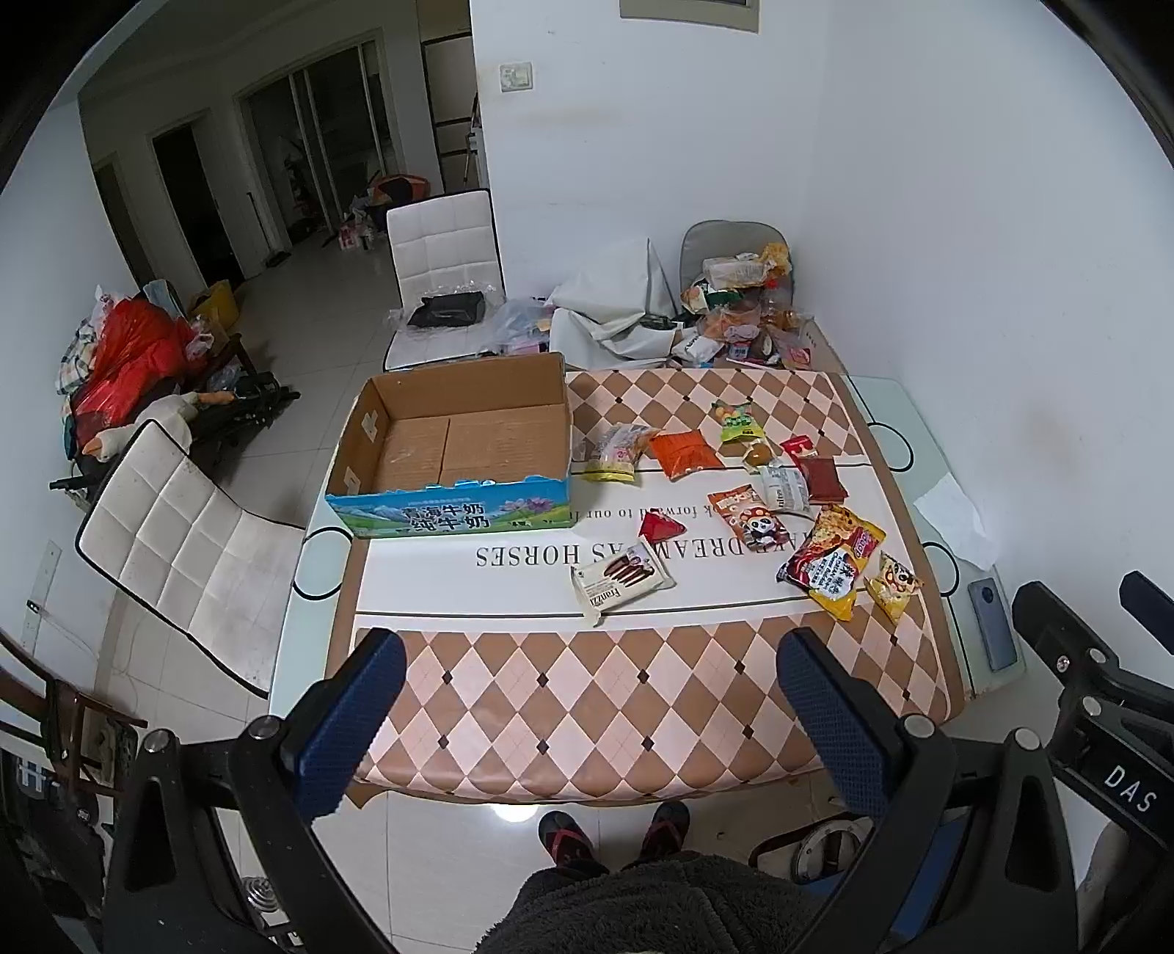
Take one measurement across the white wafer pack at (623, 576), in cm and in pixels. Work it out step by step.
Actual span ≈ 11.3 cm
Edge pixels: (577, 600), (659, 558)
Apparent span = √((659 − 577)² + (600 − 558)²) = 92 px
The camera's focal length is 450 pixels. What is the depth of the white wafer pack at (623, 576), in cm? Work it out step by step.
Depth = focal length × actual span ÷ apparent span = 450 × 11.3 ÷ 92 = 55.3 cm
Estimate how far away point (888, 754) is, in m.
0.061
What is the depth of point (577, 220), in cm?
120.8
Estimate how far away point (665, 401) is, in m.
0.759
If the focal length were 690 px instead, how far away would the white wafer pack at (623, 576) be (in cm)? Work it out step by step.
Depth = focal length × actual span ÷ apparent span = 690 × 11.3 ÷ 92 = 84.8 cm
